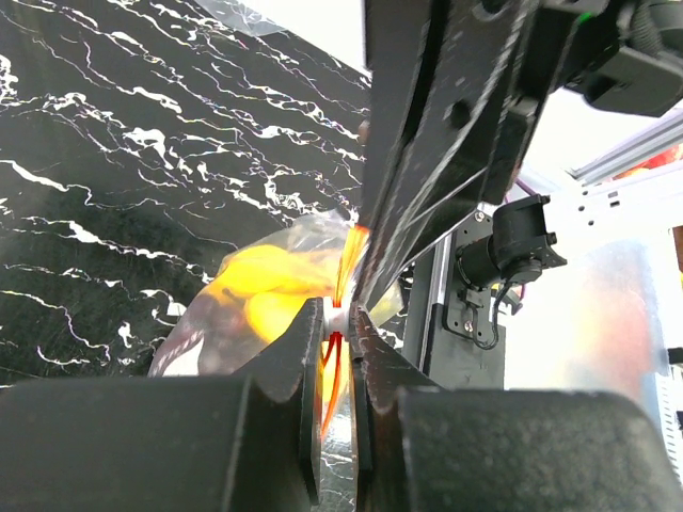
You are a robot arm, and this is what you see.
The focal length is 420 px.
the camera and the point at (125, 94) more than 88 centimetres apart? nope
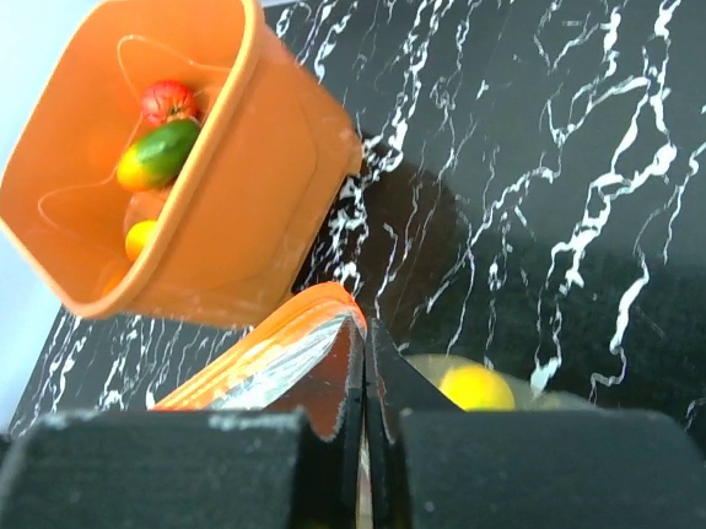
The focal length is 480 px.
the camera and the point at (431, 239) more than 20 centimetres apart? yep
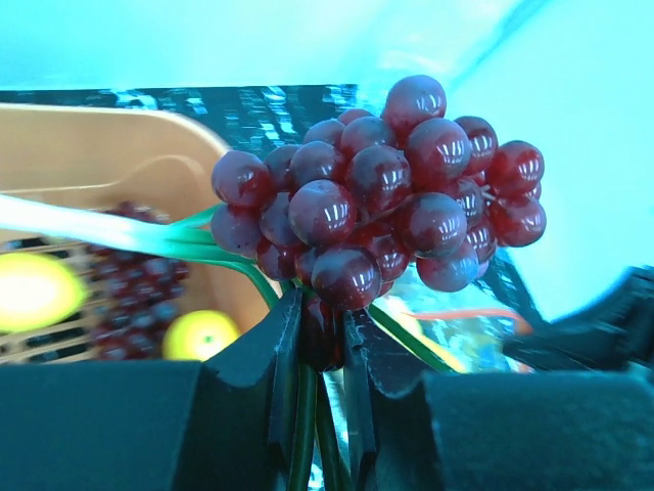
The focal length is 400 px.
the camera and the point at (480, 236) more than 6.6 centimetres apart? yep
